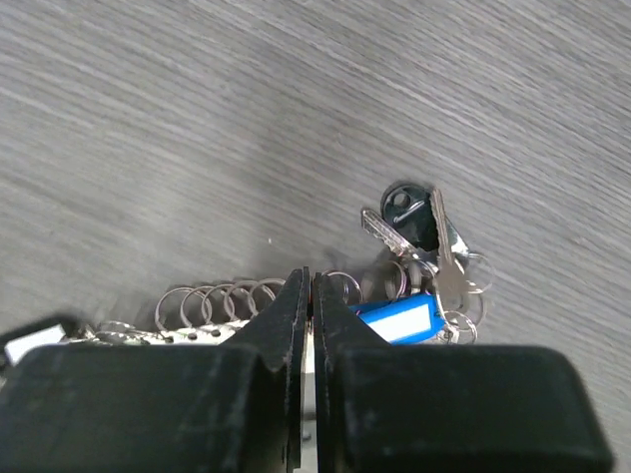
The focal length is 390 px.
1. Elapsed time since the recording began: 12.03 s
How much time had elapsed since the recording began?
The elapsed time since the recording began was 12.03 s.
2. Would the blue tag at (396, 318) be more than 32 centimeters from the camera in this shot? Format: JSON
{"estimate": false}
3. what depth is the point at (410, 186) at
[cm] Format: JSON
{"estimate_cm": 16.5}
4. Looking at this photo, what's the depth of the black-headed key at (408, 219) in cm? Format: JSON
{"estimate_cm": 16.9}
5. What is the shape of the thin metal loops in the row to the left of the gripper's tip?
Round, like rings
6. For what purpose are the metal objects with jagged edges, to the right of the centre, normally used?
Opening locks
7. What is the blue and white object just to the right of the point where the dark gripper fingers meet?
A key tag
